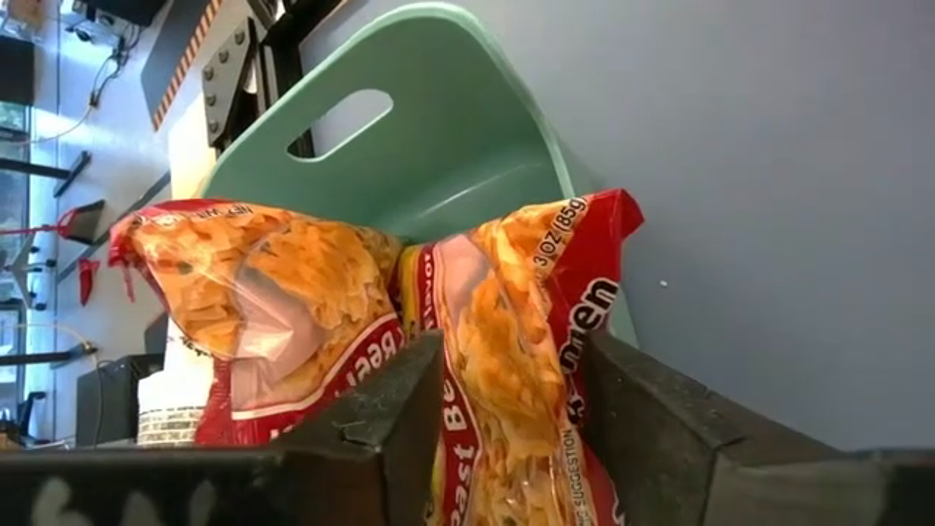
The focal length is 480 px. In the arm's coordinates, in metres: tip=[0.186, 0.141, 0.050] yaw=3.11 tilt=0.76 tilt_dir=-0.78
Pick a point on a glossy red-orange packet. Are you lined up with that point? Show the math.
Glossy red-orange packet: pixel (512, 366)
Where the gripper would land, going straight down: (515, 350)
Offset right in the image ≈ 0.002 m
Offset up in the image ≈ -0.003 m
Image right, in the arm's axes = (cos(yaw), sin(yaw)) = (cos(3.11), sin(3.11)) = (-1.000, 0.032)
Image up, in the arm's axes = (-sin(yaw), cos(yaw)) = (-0.032, -1.000)
Move = offset right * image right + offset up * image up = 0.002 * (-1.000, 0.032) + (-0.003) * (-0.032, -1.000) = (-0.002, 0.003) m
Target = tip + move = (0.186, 0.141) + (-0.002, 0.003) = (0.184, 0.144) m
Distance to move = sqrt((-0.002)^2 + 0.003^2) = 0.004 m
Lined up (within 0.02 m)? 0.004 < 0.02, so yes
